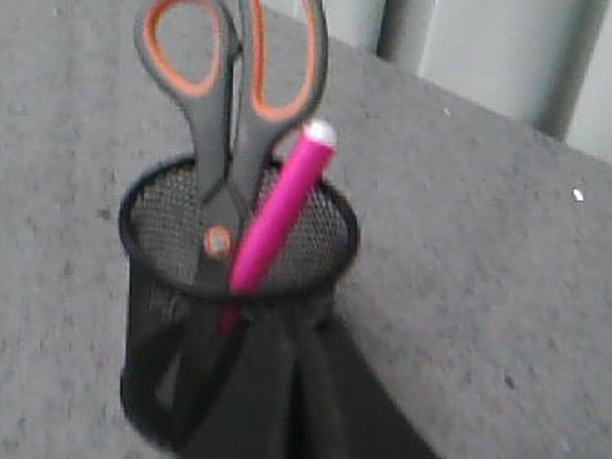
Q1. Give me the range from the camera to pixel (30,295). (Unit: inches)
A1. 16.5

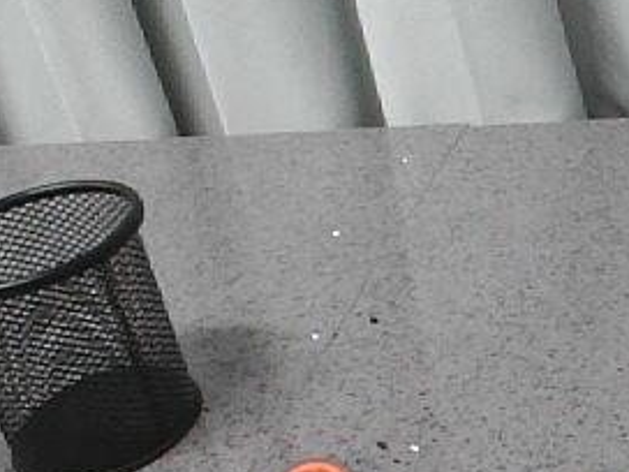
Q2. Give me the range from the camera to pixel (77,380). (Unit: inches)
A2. 17.7

